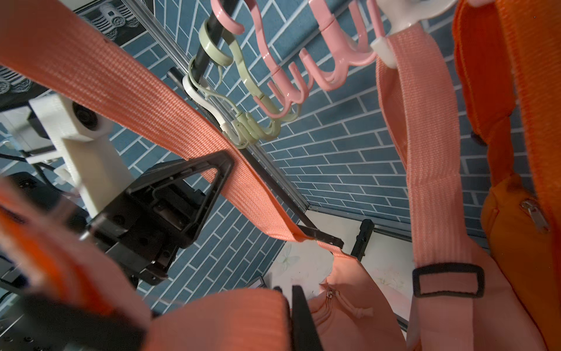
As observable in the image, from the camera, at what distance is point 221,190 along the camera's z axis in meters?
0.168

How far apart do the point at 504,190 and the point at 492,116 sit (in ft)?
0.360

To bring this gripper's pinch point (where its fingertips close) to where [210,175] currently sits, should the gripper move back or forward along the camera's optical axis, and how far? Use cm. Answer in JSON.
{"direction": "forward", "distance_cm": 7.4}

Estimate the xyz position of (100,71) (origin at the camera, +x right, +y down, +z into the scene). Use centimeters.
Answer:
(-11.2, -6.3, 12.0)

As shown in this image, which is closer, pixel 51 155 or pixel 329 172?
pixel 51 155

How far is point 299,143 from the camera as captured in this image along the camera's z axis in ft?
1.982

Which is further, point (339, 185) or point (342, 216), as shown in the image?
point (342, 216)

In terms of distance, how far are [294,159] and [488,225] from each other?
1.672ft

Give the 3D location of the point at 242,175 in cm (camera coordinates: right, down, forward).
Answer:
(-3.6, -0.5, 17.5)

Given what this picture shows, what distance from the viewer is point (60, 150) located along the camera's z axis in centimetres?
14.9

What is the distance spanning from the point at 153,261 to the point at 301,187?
0.697 m

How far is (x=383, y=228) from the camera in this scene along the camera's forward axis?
58.3 cm

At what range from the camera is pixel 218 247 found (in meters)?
0.738

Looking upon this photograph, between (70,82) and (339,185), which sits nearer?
(70,82)

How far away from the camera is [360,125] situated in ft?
1.360

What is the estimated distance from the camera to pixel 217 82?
63.7cm

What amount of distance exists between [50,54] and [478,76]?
0.279 meters

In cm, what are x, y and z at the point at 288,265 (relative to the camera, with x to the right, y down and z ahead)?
(2.2, 28.9, 73.2)

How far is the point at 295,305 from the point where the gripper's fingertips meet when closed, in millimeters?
18

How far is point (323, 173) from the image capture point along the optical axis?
647 mm

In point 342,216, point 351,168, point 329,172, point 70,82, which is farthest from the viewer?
point 342,216

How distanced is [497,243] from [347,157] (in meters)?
0.316

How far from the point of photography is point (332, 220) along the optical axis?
29.10 inches

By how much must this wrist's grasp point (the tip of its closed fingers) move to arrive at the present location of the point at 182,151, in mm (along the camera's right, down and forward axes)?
(-82, -73, 64)

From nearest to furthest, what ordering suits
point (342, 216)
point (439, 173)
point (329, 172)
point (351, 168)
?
point (439, 173), point (351, 168), point (329, 172), point (342, 216)

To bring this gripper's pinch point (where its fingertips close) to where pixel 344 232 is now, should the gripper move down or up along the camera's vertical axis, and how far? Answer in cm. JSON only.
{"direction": "down", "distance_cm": 10.9}

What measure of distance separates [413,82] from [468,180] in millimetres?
342
